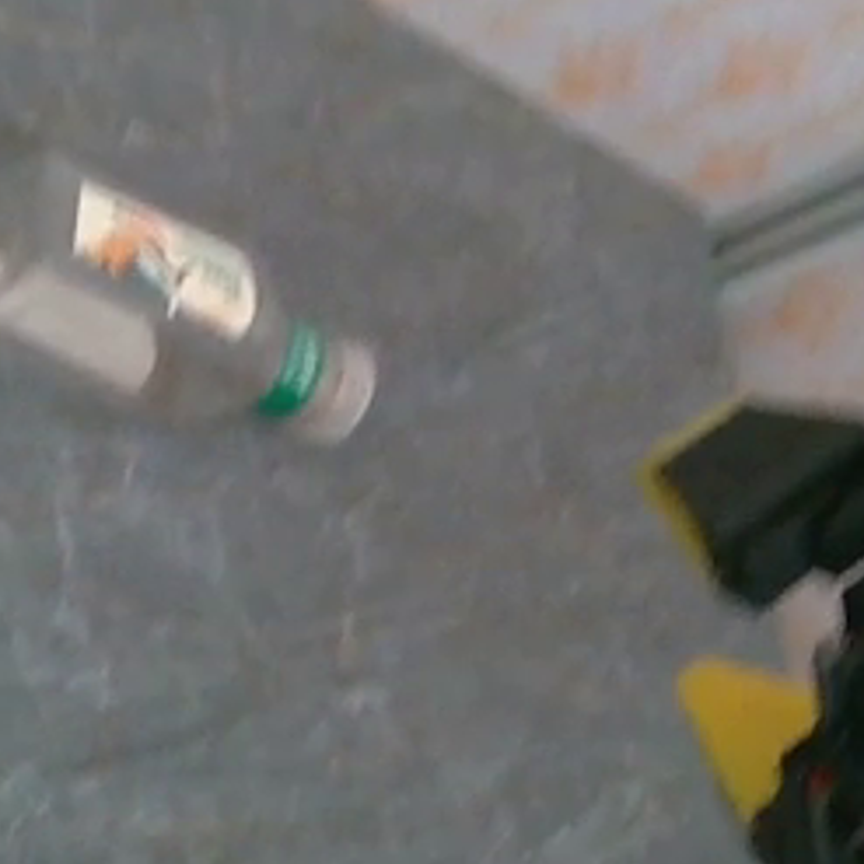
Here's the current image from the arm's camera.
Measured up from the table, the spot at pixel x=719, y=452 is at 0.20 metres.
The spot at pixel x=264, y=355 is 0.05 metres above the table.
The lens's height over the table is 0.37 metres.
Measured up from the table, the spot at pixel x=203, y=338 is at 0.05 metres.
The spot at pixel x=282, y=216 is 0.00 metres above the table.
